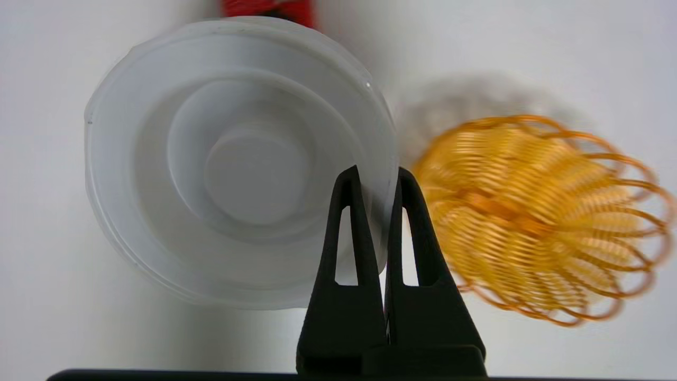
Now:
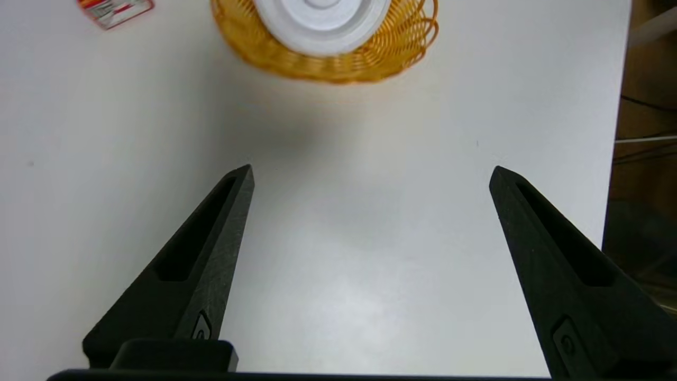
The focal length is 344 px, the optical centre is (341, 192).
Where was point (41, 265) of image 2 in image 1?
[95, 345]
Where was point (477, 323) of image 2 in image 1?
out of view
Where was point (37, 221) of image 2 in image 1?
[103, 298]
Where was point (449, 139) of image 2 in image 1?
[567, 344]
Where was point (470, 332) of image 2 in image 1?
out of view
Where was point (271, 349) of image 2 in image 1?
out of view
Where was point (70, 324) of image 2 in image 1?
out of view
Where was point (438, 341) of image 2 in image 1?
out of view
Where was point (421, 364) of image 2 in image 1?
out of view
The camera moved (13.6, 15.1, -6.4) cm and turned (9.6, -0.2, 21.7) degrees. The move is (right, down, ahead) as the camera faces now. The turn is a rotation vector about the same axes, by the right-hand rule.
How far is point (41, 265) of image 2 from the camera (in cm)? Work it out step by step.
In image 1: (95, 345)
Lens distortion: small
Without the rotation = (95, 345) rotated by (-9.6, 0.2, -21.7) degrees = (161, 513)
Shift in y = 513 - 265 = 248 px
Pixels from centre = 513 - 192 = 321 px
Depth = (focal length * move down - pixels from centre * move ahead) / shift = (344 * 15.1 - 321 * (-6.4)) / 248 = (5194.4 - (-2054.4)) / 248 = 7248.8 / 248 = 29.2 cm
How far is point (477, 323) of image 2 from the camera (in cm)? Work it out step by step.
In image 1: out of view, so can't triangulate
Estimated depth: about 34.2 cm
